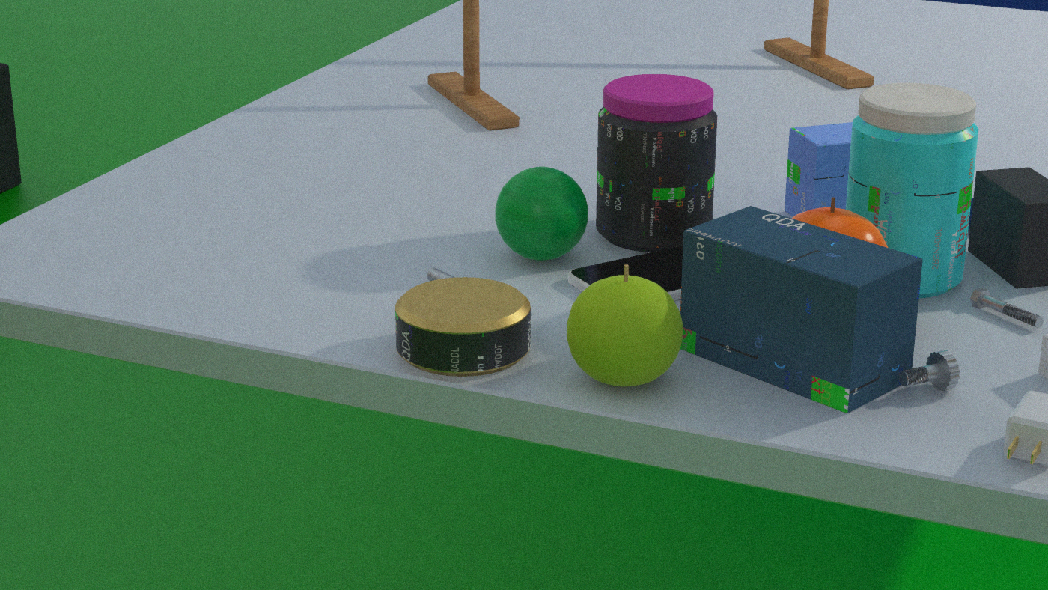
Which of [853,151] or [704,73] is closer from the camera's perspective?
[853,151]

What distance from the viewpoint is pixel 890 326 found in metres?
1.041

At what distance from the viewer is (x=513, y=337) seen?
108.2cm

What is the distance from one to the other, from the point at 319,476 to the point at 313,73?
0.681 meters

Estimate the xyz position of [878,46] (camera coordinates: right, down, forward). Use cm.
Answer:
(37.1, -26.0, 183.8)

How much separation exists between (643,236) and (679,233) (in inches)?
1.03

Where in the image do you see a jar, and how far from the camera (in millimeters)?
[655,160], 1245 millimeters

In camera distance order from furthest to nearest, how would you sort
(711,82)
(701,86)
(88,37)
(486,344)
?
(88,37), (711,82), (701,86), (486,344)

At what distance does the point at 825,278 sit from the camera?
1.018m

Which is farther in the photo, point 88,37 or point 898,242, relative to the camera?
point 88,37

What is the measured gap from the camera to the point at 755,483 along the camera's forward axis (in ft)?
3.314

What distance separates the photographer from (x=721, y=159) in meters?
1.480

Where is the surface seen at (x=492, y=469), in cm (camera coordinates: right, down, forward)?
(-4.0, 22.4, 225.8)

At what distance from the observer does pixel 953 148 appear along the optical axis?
115.6cm

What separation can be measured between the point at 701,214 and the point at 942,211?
0.600ft

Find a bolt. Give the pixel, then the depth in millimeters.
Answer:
[933,372], 1054 millimeters

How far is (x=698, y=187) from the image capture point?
1.264m

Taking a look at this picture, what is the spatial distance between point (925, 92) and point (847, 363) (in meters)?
0.259

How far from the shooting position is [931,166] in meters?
1.157
